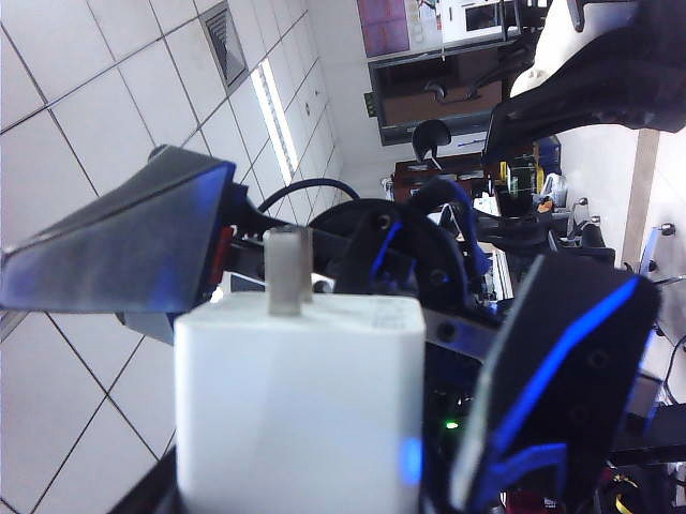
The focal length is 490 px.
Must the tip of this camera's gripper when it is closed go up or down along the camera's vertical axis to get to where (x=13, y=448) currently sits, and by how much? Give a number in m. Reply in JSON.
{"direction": "down", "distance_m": 0.733}

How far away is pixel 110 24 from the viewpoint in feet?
8.78

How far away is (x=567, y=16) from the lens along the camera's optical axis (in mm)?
1607

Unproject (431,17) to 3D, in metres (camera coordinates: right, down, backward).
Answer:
(0.961, -2.783, -5.725)

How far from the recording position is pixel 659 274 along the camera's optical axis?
8.744 ft

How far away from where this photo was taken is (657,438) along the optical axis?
16.04 inches

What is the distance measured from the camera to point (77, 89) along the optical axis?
2.42m

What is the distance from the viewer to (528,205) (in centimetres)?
497.4

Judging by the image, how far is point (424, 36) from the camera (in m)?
5.80

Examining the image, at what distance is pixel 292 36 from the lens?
5.46 m

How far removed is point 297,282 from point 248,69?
4.63 meters

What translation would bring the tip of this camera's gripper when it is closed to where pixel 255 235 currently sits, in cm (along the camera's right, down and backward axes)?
(-2.4, -4.4, -7.4)

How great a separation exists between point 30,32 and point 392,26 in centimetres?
454.0

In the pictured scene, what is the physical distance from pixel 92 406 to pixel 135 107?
1647 millimetres

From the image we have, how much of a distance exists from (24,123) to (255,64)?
106.43 inches

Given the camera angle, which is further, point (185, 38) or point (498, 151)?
point (185, 38)

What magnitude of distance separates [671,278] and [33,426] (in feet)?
10.09

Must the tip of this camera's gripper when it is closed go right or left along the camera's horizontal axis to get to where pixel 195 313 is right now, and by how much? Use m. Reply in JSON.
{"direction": "left", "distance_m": 0.019}

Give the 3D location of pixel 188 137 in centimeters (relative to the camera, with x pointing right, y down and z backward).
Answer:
(-109.4, -80.2, -332.0)

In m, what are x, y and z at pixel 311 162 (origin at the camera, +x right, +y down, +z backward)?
(-0.446, -1.101, -5.739)

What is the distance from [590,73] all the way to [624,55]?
0.11 meters

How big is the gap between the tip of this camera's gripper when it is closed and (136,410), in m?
2.90

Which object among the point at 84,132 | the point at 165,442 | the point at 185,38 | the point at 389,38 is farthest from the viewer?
the point at 389,38

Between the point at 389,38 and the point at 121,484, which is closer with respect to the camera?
the point at 121,484

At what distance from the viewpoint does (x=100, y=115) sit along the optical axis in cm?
255.4

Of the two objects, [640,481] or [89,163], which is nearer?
[640,481]

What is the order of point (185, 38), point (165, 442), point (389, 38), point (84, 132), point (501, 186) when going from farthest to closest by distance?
1. point (389, 38)
2. point (501, 186)
3. point (185, 38)
4. point (165, 442)
5. point (84, 132)
